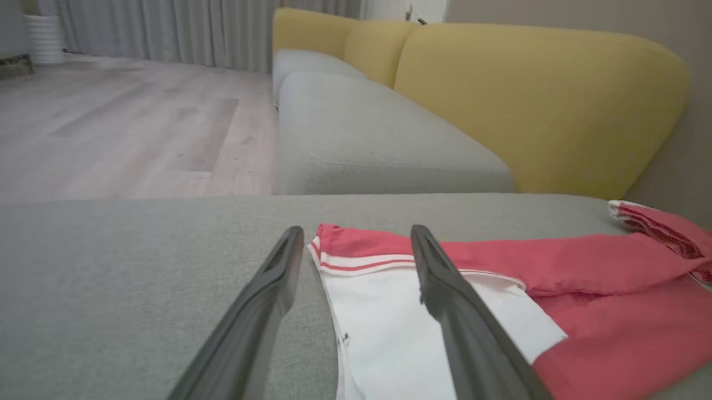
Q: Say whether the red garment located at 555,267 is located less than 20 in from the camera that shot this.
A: yep
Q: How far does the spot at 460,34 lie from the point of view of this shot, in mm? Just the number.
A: 993
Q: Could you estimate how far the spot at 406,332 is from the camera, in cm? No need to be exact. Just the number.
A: 18
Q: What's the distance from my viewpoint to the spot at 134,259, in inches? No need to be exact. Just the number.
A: 8
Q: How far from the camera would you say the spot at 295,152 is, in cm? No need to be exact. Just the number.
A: 60
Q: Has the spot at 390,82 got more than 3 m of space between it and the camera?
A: nope
